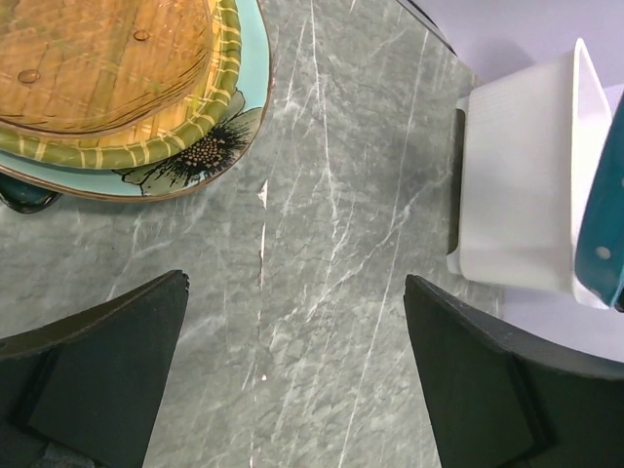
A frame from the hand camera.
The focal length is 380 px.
Question: Which way should the camera turn, right or left, for the teal plate at (180,175) to still be visible after whatever is at the centre of the current view has left the frame? Format: JSON
Answer: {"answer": "left"}

Question: Would tapping the teal plate at (180,175) from the right move it closer to the middle of the image? Format: JSON
Answer: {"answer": "no"}

